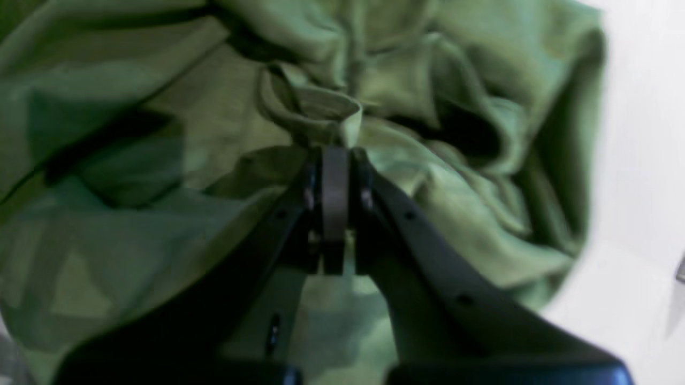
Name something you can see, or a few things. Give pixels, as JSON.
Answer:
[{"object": "t-shirt", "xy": [454, 176]}, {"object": "ribbed band", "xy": [321, 110]}]

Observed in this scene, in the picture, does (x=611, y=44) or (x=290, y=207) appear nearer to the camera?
(x=290, y=207)

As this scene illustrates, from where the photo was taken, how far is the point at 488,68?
15.4 cm

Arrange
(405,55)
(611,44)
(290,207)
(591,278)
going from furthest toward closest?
1. (591,278)
2. (611,44)
3. (405,55)
4. (290,207)

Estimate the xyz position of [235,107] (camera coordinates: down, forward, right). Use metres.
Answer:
(-0.038, 0.129, -0.047)

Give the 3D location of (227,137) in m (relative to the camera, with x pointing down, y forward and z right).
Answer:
(-0.025, 0.130, -0.051)

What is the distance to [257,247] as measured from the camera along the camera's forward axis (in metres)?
0.07

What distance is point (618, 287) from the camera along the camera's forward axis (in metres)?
0.30

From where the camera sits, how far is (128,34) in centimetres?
11.8

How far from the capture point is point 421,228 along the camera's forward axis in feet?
0.25

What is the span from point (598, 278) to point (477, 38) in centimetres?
28.0

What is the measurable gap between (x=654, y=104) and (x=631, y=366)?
0.35m

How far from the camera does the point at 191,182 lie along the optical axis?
13.4 centimetres

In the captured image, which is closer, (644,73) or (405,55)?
(405,55)

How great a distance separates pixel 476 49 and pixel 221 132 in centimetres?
13.3

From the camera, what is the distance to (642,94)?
23.2cm

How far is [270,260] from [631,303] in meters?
0.44

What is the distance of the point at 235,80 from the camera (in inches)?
4.98
